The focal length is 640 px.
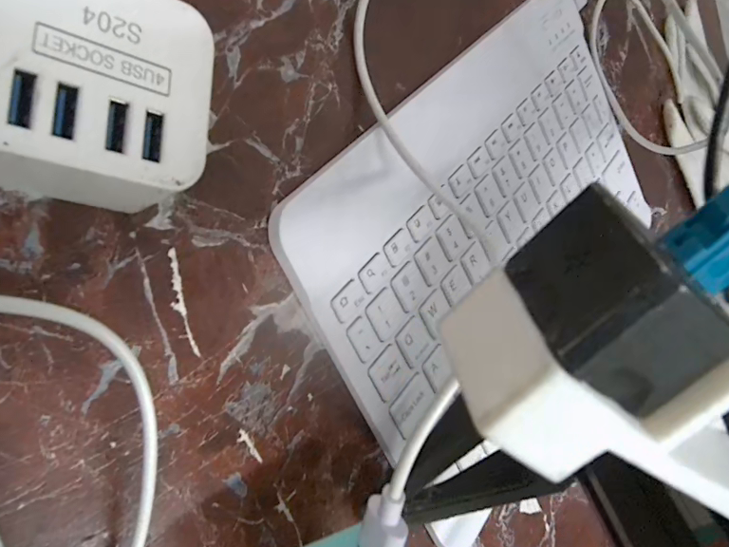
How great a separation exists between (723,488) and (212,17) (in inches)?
7.31

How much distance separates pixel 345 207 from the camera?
0.770 ft

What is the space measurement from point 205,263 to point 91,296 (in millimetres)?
37

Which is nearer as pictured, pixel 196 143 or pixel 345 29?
pixel 196 143

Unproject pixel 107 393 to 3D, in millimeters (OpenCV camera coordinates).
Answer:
(-72, 31, 173)

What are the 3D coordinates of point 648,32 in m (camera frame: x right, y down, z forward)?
(0.190, -0.153, 0.441)

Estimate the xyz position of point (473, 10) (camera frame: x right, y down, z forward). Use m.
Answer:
(0.051, -0.119, 0.307)

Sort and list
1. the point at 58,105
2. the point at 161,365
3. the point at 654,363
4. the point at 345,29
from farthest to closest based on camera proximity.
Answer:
the point at 345,29 → the point at 161,365 → the point at 58,105 → the point at 654,363

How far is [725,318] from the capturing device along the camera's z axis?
119mm

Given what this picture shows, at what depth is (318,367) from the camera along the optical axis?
226 millimetres

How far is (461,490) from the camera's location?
20.9 cm

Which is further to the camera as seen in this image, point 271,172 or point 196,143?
point 271,172

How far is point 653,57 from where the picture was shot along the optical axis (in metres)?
0.443

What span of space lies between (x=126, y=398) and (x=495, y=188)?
19.2cm

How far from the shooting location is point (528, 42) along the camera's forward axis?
32.9 cm

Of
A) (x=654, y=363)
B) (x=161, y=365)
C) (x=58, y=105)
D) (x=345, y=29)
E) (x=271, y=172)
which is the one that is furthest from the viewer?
(x=345, y=29)

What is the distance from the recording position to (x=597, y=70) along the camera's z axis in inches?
15.07

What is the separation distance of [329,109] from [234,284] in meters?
0.076

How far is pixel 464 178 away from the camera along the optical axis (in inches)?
11.26

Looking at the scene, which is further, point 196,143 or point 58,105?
point 196,143

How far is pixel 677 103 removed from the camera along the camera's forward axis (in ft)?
1.526

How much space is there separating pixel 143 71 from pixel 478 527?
0.208 m

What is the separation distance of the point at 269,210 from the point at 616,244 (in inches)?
4.95
